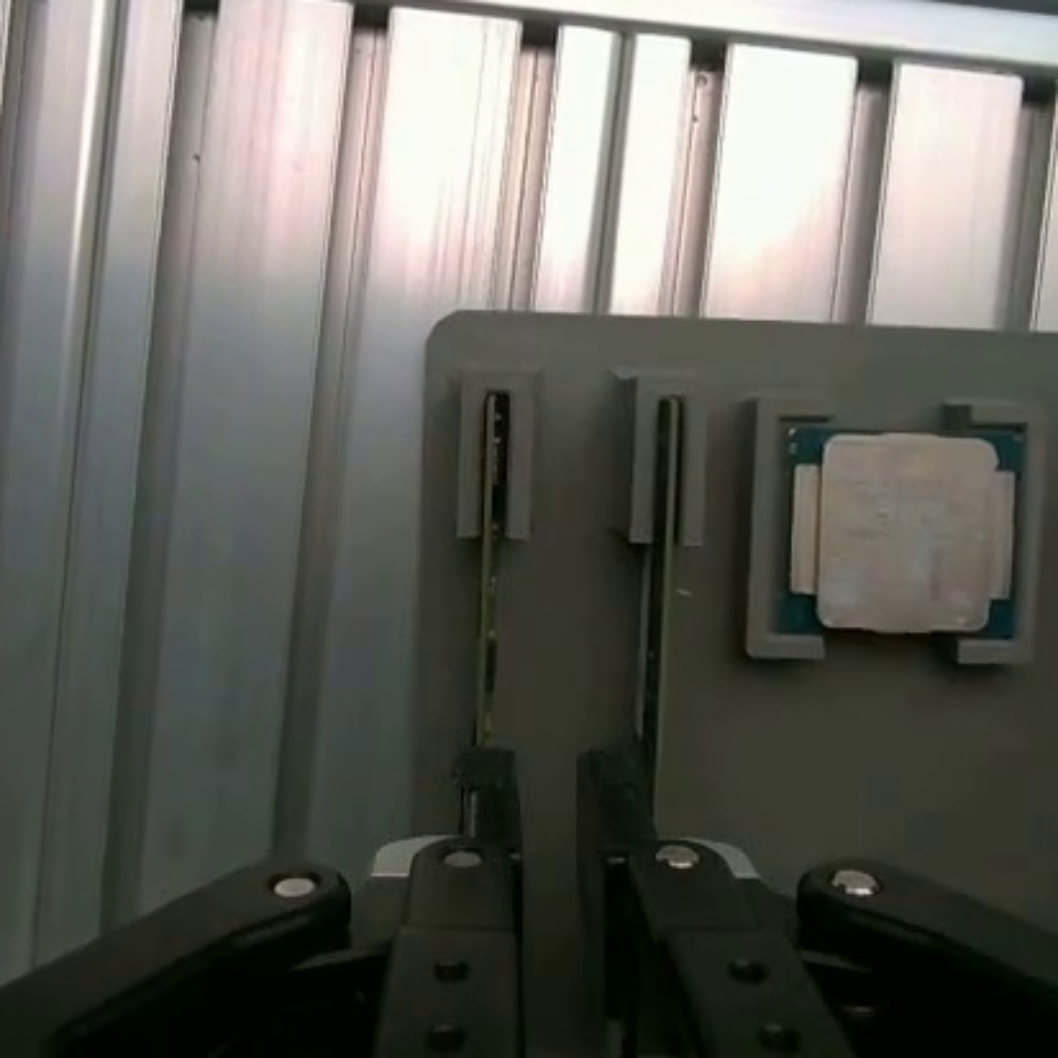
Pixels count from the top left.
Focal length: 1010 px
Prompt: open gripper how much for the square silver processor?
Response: 0.049 metres

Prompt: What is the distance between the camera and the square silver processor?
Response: 0.218 metres

